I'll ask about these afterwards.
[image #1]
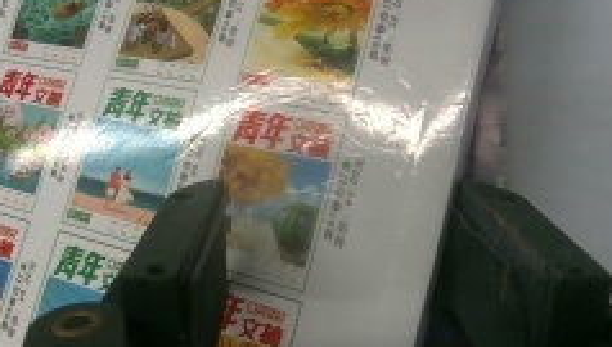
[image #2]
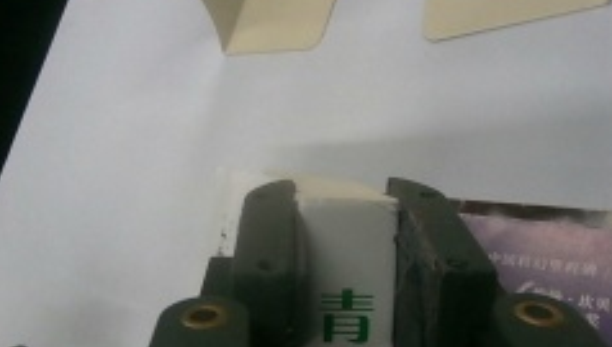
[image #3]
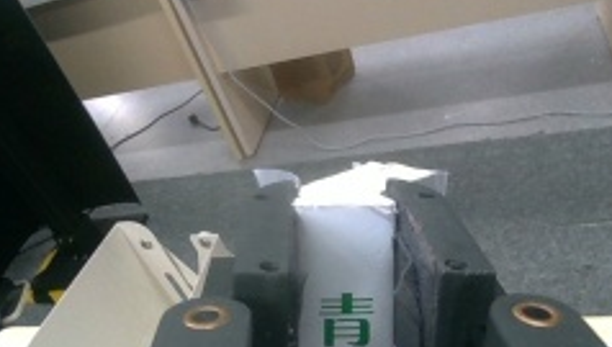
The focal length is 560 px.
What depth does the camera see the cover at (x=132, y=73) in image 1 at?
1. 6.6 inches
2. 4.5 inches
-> 2.
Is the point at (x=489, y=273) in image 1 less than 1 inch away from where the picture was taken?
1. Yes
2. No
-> 2.
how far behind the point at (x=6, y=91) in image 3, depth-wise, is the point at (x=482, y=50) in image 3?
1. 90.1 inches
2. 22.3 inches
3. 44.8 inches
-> 2.
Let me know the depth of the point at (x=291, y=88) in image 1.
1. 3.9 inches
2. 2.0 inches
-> 1.
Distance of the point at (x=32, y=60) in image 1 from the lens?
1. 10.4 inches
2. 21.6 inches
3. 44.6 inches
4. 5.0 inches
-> 4.
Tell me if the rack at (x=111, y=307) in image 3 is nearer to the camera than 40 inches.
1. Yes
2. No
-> 1.
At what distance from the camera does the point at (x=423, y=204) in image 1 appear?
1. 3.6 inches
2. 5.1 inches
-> 1.
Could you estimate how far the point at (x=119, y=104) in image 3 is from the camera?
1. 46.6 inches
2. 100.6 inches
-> 2.
